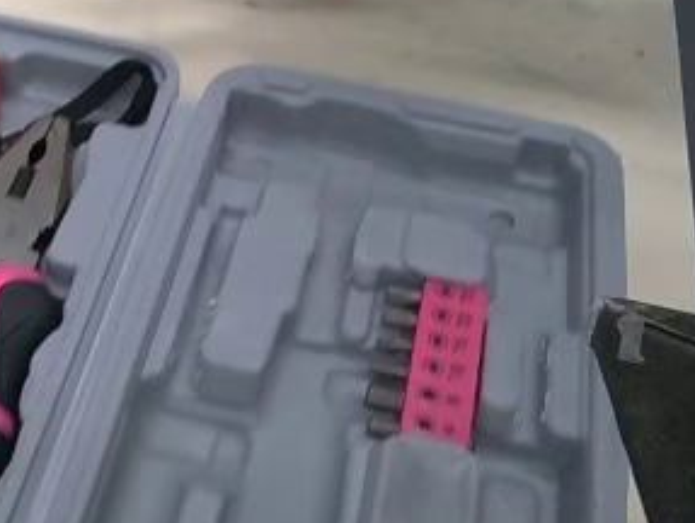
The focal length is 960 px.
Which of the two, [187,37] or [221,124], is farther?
[187,37]

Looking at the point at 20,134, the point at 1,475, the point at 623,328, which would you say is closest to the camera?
the point at 623,328

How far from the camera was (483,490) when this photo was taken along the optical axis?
229mm

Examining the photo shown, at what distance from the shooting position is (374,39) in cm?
33.0

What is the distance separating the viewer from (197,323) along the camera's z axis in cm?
23.9

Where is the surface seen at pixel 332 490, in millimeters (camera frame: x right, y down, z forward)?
(-4, 52, 223)

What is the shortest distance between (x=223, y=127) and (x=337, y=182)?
1.43 inches

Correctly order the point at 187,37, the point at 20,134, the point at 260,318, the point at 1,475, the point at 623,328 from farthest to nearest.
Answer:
the point at 187,37
the point at 20,134
the point at 260,318
the point at 1,475
the point at 623,328

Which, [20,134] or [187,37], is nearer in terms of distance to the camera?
[20,134]

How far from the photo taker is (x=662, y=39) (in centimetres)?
34.7

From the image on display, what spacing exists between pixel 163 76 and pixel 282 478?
0.419 ft

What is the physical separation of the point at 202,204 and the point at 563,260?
98 millimetres

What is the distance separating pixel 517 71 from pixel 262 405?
0.157 meters

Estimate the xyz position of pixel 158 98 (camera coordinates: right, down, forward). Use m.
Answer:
(-0.055, -0.048, 0.275)

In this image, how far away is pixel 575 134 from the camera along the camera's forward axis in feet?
0.920

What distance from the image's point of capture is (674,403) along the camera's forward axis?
93 mm

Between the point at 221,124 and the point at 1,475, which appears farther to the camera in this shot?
the point at 221,124

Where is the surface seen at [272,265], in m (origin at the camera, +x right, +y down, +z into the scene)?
(-0.019, 0.001, 0.248)

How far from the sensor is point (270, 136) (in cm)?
28.3

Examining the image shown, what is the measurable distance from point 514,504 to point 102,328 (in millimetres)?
104

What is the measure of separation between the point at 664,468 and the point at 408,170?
0.640 feet

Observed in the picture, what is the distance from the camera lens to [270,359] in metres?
0.235

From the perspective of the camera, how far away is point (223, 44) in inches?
12.58
